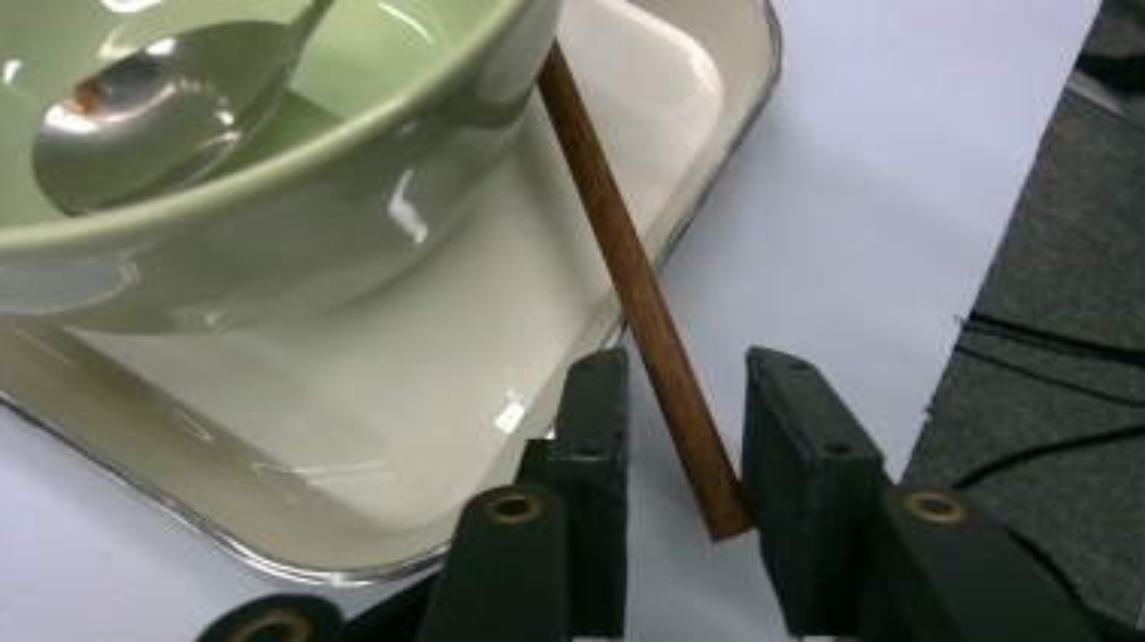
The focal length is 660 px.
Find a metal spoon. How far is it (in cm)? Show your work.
Location: (152, 119)
Edges: (37, 180), (300, 48)
Size in the image = √((300 − 37)² + (180 − 48)²) = 294 px
Actual size ≈ 4.9 cm
Depth = focal length × actual size / size in the image = 660 × 4.9 / 294 = 11.0 cm
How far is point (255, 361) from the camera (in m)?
0.120
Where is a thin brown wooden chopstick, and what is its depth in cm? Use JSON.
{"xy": [719, 498], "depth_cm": 9.3}
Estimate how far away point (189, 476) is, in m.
0.104
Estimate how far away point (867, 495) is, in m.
0.073
